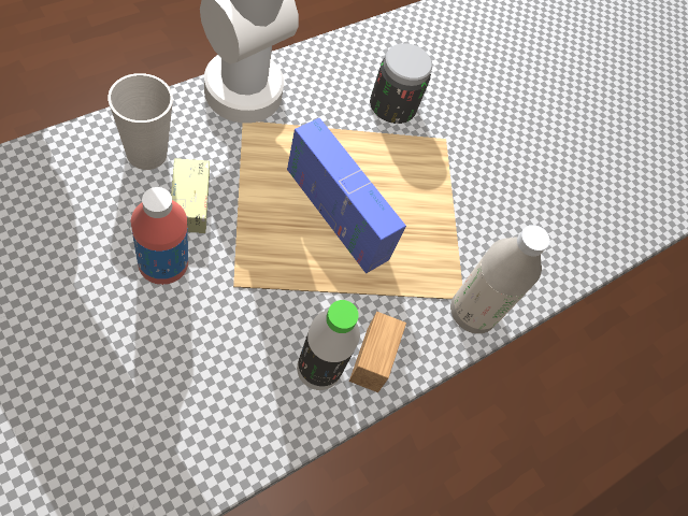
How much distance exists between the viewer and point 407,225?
94.1cm

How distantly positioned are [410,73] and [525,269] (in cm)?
33.2

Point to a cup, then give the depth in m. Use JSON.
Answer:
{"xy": [142, 105], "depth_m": 0.884}

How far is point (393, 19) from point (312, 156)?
37.4cm

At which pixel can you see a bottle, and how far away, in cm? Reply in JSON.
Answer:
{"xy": [160, 237], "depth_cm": 75.4}

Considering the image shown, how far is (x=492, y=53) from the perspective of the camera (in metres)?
1.123

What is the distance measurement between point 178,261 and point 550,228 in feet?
1.654

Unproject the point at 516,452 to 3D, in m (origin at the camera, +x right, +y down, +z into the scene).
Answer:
(0.429, 0.483, 1.783)

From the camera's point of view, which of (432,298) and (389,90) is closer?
(432,298)

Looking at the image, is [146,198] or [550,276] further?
[550,276]

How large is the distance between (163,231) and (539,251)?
15.36 inches

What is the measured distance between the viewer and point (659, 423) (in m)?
1.890

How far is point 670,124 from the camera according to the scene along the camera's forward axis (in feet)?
3.668

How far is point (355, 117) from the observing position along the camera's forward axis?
39.91 inches

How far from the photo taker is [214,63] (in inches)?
38.01

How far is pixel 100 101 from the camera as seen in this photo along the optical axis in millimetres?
2052

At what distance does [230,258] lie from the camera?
2.873ft

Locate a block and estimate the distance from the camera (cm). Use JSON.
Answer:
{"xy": [377, 352], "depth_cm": 79.4}

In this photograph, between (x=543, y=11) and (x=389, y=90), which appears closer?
(x=389, y=90)

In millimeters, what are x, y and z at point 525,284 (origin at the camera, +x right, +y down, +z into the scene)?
(194, 28, 769)
